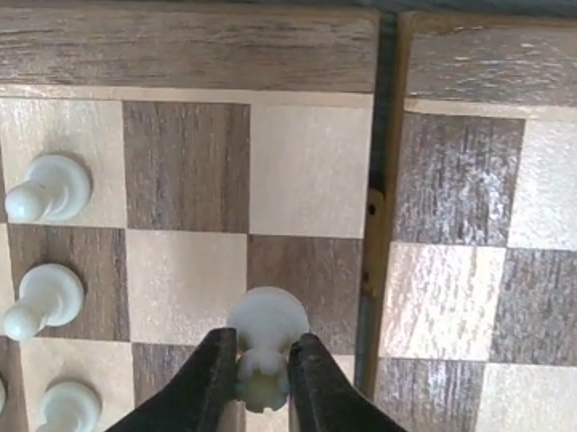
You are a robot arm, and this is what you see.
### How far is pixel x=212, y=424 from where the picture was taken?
approximately 8.9 cm

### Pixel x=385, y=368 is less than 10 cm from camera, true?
no

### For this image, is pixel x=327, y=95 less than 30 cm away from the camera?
yes

